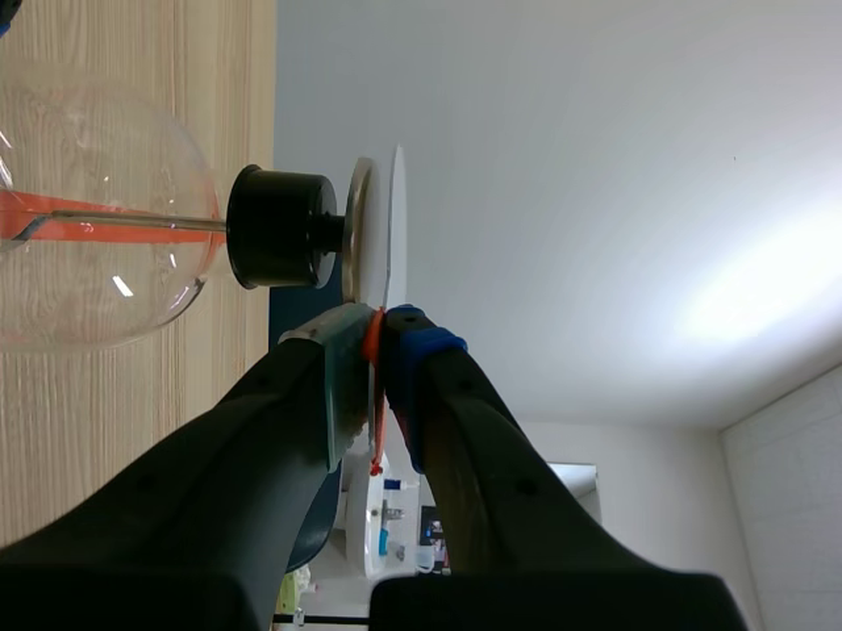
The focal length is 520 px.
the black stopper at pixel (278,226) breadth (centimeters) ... 3
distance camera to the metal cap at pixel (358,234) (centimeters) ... 15
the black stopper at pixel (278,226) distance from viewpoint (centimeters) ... 15
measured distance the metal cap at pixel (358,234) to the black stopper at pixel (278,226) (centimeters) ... 2
